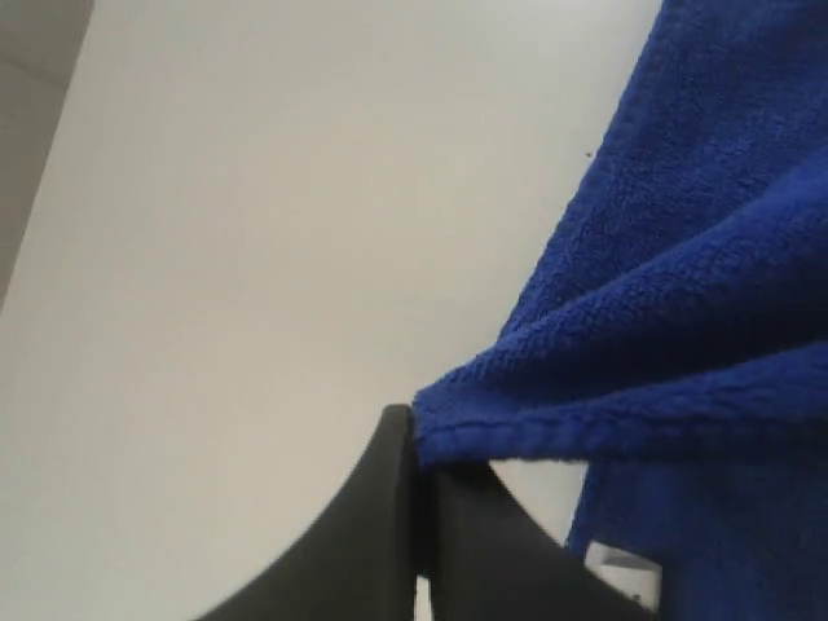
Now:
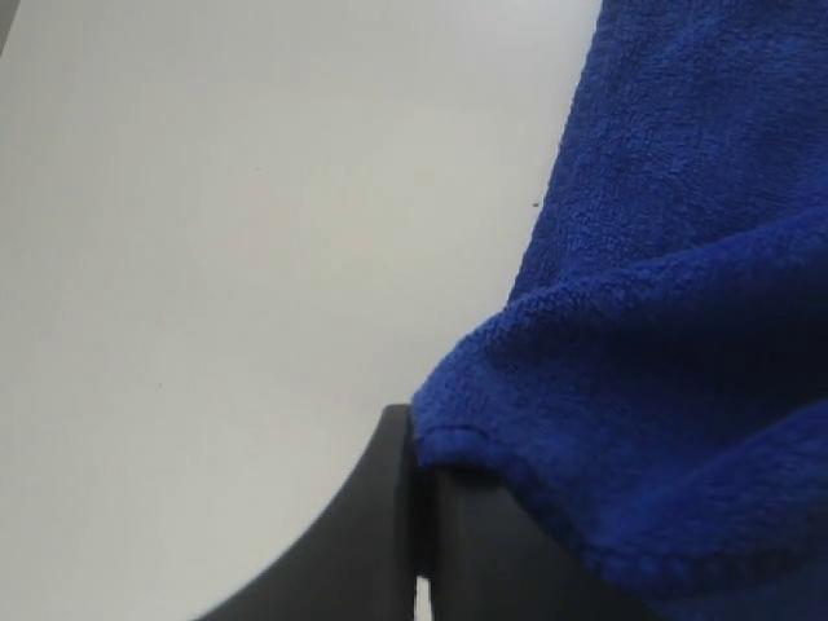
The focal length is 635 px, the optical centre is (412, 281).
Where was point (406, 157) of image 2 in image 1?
[455, 176]
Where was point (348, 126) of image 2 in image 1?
[399, 146]
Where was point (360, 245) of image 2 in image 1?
[411, 258]
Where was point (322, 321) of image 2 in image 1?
[377, 329]
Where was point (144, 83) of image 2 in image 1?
[204, 106]
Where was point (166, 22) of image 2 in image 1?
[224, 49]
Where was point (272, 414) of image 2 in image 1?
[330, 416]
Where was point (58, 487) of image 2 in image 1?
[130, 482]
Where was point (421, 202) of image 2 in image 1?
[469, 218]
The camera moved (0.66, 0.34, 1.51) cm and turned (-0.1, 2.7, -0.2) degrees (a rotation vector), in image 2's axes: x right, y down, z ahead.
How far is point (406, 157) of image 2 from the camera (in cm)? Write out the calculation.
In image 1: (455, 176)
Lens distortion: small
Corrected for the turn = (455, 176) rotated by (0.1, -2.7, 0.2) degrees = (425, 175)
Parallax in x = 425 - 406 = 19 px
Pixels from centre = 425 - 412 = 13 px
Depth = (focal length × move right - pixels from centre × move ahead) / parallax = (635 × 0.66 - 13 × 1.51) / 19 = (419.1 - 19.63) / 19 = 399.47 / 19 = 21.0 cm
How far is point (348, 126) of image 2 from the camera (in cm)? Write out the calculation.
In image 1: (399, 146)
Lens distortion: small
Corrected for the turn = (399, 146) rotated by (0.1, -2.7, 0.2) degrees = (369, 144)
Parallax in x = 369 - 348 = 21 px
Pixels from centre = 369 - 412 = -43 px
Depth = (focal length × move right - pixels from centre × move ahead) / parallax = (635 × 0.66 - (-43) × 1.51) / 21 = (419.1 - (-64.93)) / 21 = 484.03 / 21 = 23.0 cm
